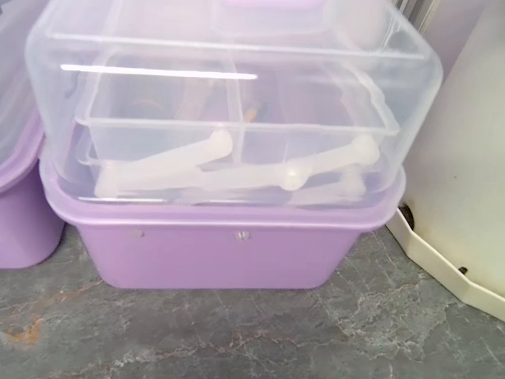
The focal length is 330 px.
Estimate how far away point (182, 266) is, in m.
0.173
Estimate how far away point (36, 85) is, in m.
0.115
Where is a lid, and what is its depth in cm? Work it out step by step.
Location: (232, 75)
Endpoints: (26, 63), (440, 69)
Size in the image = sqrt((440 - 26)^2 + (69 - 63)^2) = 414 px
Actual size: about 14.4 cm
Depth = focal length * actual size / size in the image = 330 * 14.4 / 414 = 11.5 cm
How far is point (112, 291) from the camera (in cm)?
19.6
